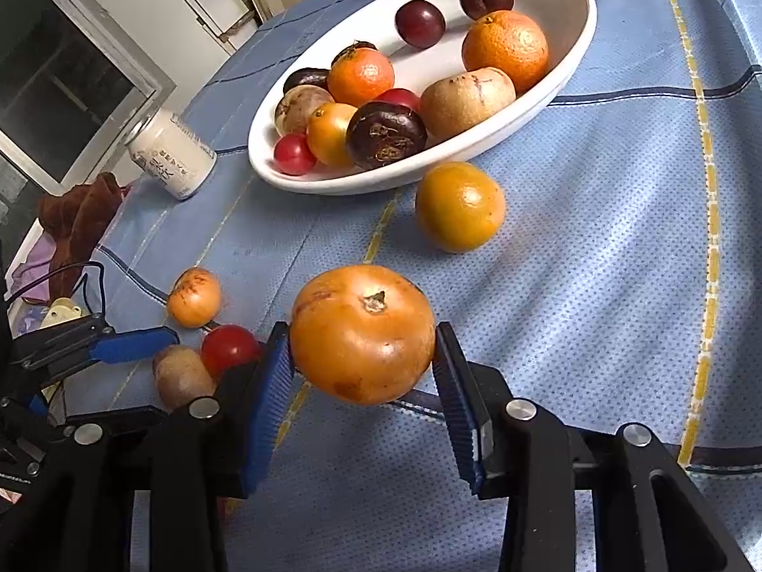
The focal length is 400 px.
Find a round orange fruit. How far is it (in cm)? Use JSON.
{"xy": [360, 72], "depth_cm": 25.0}
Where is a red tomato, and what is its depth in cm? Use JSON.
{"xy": [229, 347], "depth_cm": 19.0}
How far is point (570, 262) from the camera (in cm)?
14.2
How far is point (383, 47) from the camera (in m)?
0.33
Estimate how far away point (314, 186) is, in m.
0.20
